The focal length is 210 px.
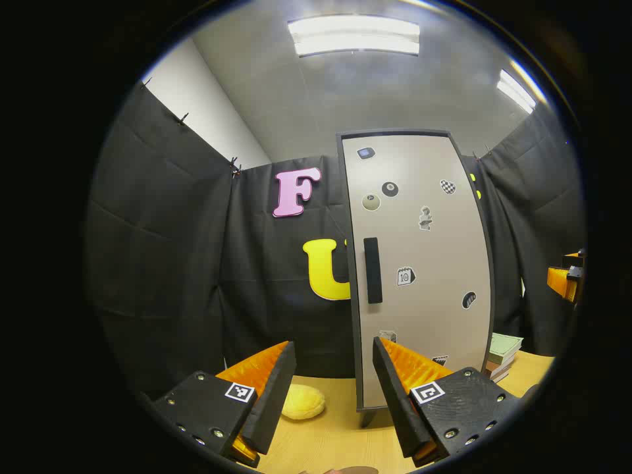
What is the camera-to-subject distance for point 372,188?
1.686 ft

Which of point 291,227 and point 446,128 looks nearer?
point 291,227

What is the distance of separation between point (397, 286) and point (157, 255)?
40.65 inches

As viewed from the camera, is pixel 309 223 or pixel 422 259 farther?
pixel 309 223

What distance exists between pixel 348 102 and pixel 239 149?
162.5 centimetres

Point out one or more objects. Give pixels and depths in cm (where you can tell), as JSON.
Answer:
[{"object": "dark vertical handle", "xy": [372, 270], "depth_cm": 45.7}, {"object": "desk", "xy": [335, 434]}, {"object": "cabinet", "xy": [421, 263], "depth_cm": 44.8}]

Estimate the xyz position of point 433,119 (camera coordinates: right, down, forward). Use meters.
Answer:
(1.610, -1.915, 2.165)

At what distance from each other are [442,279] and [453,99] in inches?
115.22

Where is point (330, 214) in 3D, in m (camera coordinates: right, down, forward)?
(0.074, -0.137, 1.102)

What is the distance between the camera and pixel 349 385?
711mm

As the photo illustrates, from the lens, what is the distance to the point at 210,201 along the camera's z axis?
1244 mm

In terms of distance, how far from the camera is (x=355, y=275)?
18.47 inches

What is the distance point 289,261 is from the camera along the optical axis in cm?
103.1

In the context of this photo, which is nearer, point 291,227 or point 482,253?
point 482,253

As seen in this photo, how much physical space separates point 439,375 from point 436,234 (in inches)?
18.04

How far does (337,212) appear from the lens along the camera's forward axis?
43.27 inches

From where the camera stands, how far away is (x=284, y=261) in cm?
103.9

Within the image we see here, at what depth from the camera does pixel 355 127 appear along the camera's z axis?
2628 millimetres
